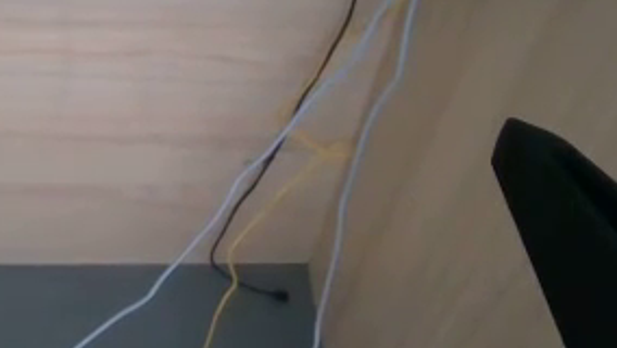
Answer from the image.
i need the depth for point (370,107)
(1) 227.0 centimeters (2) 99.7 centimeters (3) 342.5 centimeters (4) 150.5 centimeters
(2)
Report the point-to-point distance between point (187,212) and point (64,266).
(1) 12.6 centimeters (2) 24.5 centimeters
(2)
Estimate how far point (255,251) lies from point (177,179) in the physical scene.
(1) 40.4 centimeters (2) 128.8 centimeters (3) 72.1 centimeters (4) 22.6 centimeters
(4)
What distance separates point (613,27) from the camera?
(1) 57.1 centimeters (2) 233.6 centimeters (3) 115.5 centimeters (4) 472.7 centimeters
(1)
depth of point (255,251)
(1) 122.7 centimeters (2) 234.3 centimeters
(1)
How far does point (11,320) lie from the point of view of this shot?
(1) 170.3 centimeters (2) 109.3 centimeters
(2)
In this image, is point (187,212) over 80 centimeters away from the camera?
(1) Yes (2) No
(1)
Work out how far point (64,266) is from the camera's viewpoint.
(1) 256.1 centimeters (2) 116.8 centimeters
(2)
